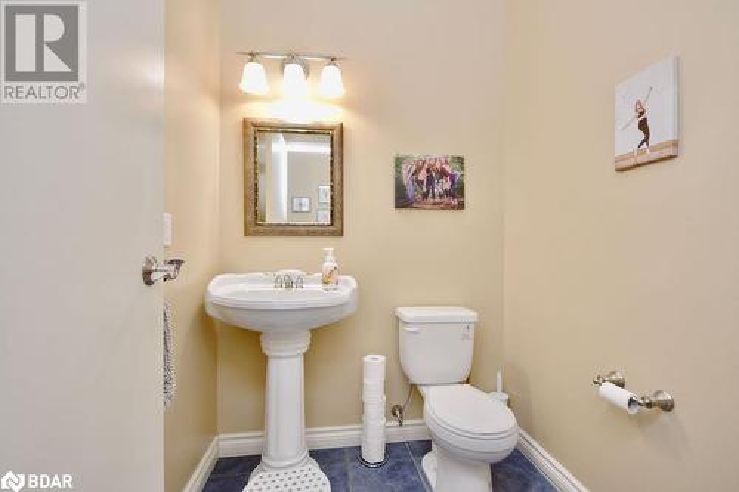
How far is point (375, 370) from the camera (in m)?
1.649
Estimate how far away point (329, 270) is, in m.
1.602
